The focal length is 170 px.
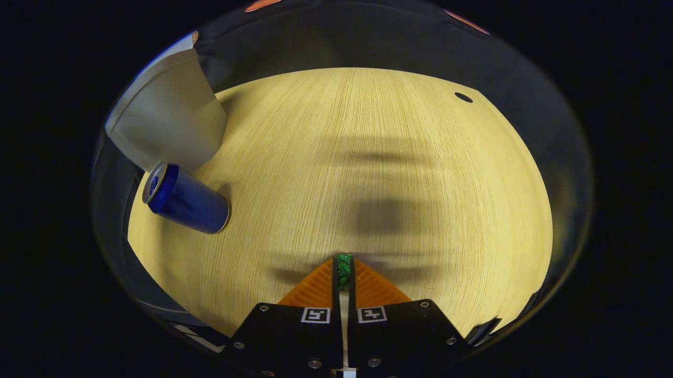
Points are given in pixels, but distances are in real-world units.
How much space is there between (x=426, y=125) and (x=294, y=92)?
25.9 centimetres

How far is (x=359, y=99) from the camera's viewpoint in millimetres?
245

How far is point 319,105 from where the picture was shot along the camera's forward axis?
0.25 m

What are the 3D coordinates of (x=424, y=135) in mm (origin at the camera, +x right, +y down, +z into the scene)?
(119, -90, 198)

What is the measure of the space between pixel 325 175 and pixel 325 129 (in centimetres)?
8.3

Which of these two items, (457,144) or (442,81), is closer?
(457,144)

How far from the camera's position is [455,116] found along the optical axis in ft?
0.70

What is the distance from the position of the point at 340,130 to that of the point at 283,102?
0.16 m

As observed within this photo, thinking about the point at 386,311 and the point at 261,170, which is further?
the point at 261,170

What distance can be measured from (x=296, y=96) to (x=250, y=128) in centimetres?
11.3

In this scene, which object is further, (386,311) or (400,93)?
(400,93)

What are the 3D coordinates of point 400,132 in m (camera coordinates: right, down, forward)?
(0.086, -0.094, 0.204)

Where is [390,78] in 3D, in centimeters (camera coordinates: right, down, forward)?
(11.8, -28.8, 27.8)

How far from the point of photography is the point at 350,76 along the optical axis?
0.29 meters

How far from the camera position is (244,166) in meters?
0.21

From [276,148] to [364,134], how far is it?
0.12m

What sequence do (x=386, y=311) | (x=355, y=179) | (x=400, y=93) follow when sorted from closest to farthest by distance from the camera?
(x=386, y=311) < (x=355, y=179) < (x=400, y=93)

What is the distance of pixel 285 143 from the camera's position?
21.5 centimetres

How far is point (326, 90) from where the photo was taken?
268 mm

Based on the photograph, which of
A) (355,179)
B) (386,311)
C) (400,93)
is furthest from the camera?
(400,93)

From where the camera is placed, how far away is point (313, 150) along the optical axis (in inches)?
8.01

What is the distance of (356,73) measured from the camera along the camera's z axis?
295mm

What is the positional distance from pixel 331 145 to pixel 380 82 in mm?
226
